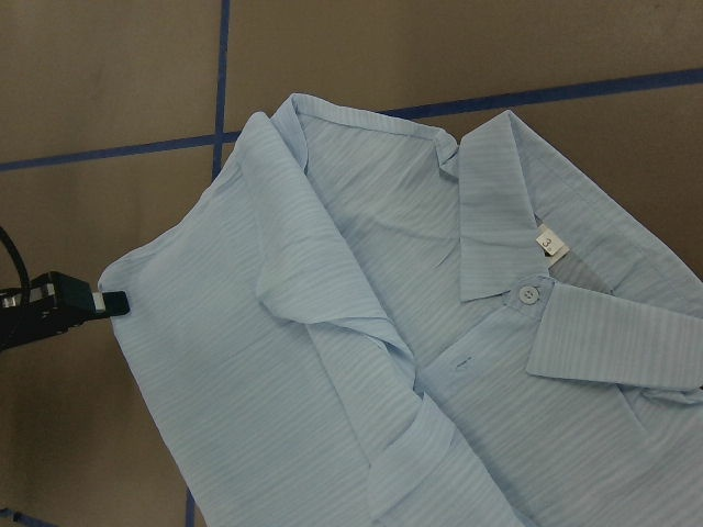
Identify whichever of pixel (383, 86) and pixel (105, 40) lies farther from the camera.
Pixel (105, 40)

How much further from the lens than pixel (291, 118) is pixel (179, 32)?
7.6cm

Which is nearest the camera out of pixel (40, 259) and pixel (198, 174)?
Pixel (198, 174)

Depth estimate for pixel (107, 443), please.
48.7cm

